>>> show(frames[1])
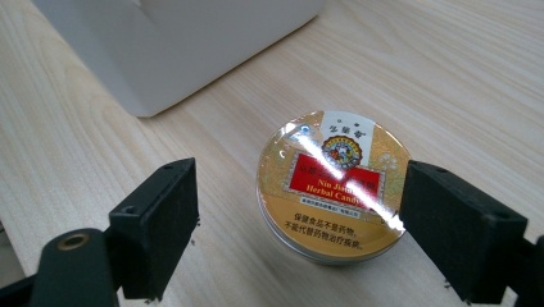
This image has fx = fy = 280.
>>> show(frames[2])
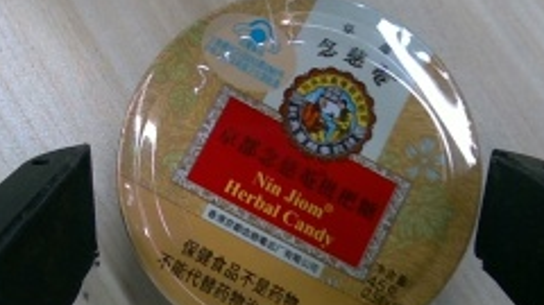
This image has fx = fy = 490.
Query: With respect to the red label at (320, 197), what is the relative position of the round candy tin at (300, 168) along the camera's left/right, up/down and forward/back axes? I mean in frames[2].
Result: Left 0.4 cm, up 0.6 cm and forward 0.0 cm
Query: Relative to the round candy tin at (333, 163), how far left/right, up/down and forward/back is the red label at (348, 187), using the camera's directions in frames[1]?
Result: Right 0.5 cm, down 1.0 cm and back 0.6 cm
